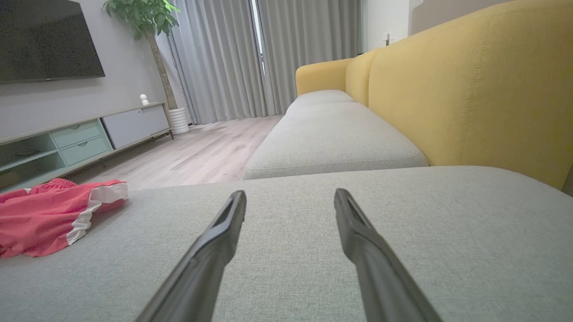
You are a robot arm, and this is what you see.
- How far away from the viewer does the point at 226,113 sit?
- 3.81 metres
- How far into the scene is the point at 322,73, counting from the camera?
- 2.58 metres
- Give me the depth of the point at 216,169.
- 1.72 metres
